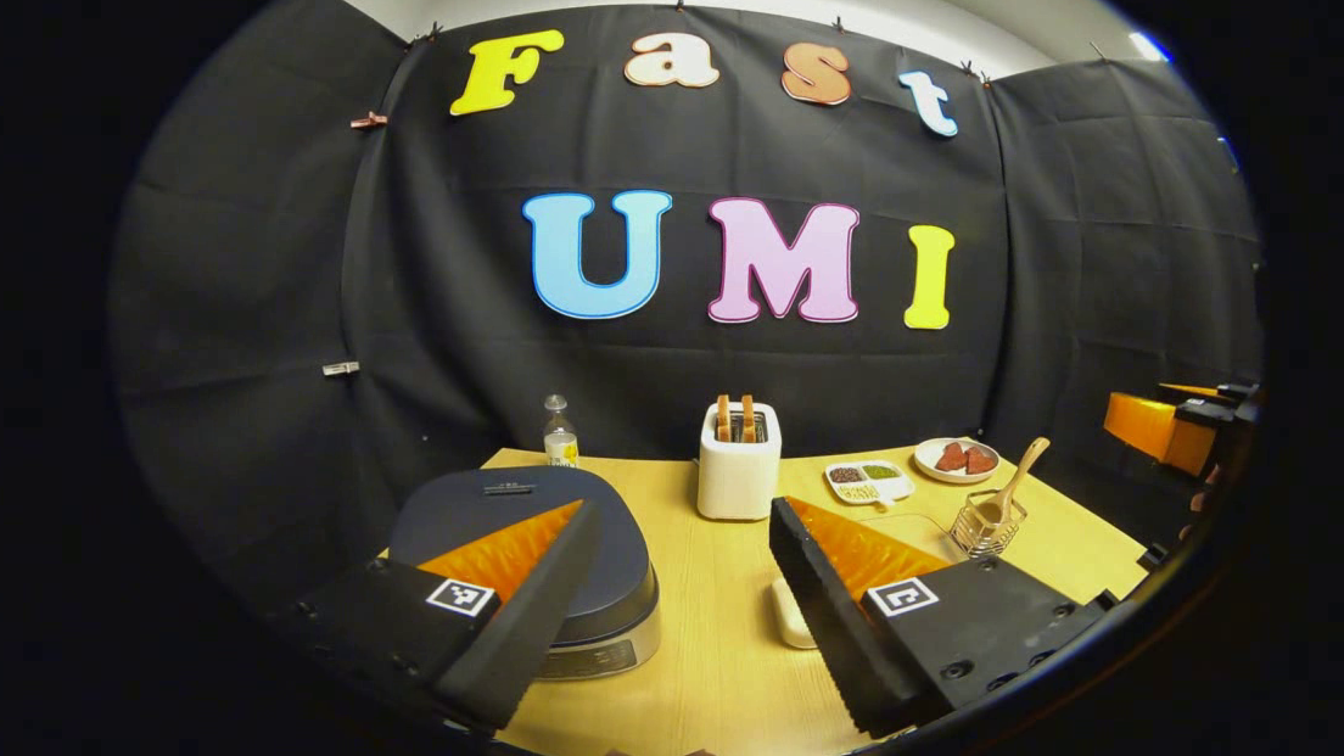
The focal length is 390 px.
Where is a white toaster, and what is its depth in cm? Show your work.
Pixel: (739, 460)
Edge pixels: (698, 459), (778, 462)
Span in the image = sqrt((778 - 698)^2 + (462 - 459)^2) = 80 px
Actual span: about 11.8 cm
Depth = focal length * actual span / span in the image = 390 * 11.8 / 80 = 57.5 cm
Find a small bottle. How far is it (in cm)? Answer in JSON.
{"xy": [560, 440], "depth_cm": 67.7}
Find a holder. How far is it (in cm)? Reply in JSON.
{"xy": [984, 525], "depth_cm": 33.6}
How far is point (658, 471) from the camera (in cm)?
74.8
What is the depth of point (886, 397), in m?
0.85
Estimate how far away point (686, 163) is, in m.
0.80
